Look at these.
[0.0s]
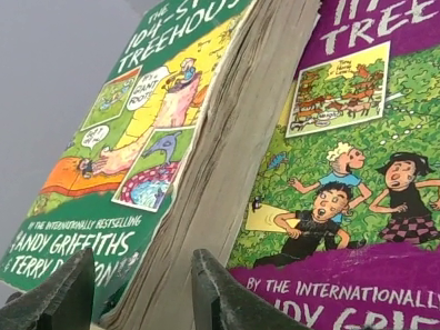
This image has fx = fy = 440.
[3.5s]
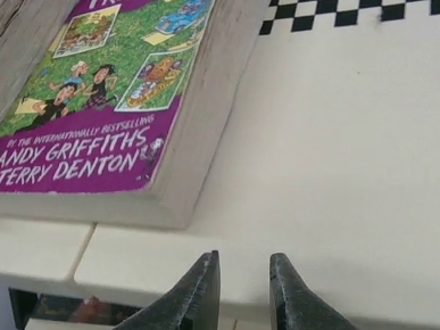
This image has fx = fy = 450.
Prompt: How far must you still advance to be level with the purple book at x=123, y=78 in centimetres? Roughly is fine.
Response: ~11 cm.

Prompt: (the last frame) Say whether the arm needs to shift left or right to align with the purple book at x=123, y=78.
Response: Left.

